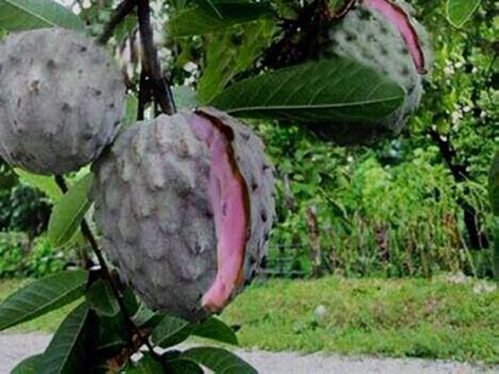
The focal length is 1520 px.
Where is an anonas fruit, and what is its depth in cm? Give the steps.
Position in the image: (185, 210)
Opposite edges: (185, 111), (185, 317)
Apparent span = 317 - 111 = 206 px
Real span ≈ 11.1 cm
Distance from the camera = focal length * real span / apparent span = 1520 * 11.1 / 206 = 81.9 cm
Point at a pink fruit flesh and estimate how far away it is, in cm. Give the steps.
Position in the image: (224, 214)
Opposite edges: (211, 119), (224, 306)
Apparent span = sqrt((224 - 211)^2 + (306 - 119)^2) = 187 px
Real span ≈ 10.1 cm
Distance from the camera = focal length * real span / apparent span = 1520 * 10.1 / 187 = 82.1 cm
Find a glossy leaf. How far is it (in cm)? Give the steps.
Position in the image: (315, 94)
Opposite edges: (217, 96), (402, 91)
Apparent span = sqrt((402 - 217)^2 + (96 - 91)^2) = 185 px
Real span ≈ 10.8 cm
Distance from the camera = focal length * real span / apparent span = 1520 * 10.8 / 185 = 88.7 cm
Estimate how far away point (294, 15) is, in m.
1.04
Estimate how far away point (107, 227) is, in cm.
84.4
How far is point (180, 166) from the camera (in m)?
0.82
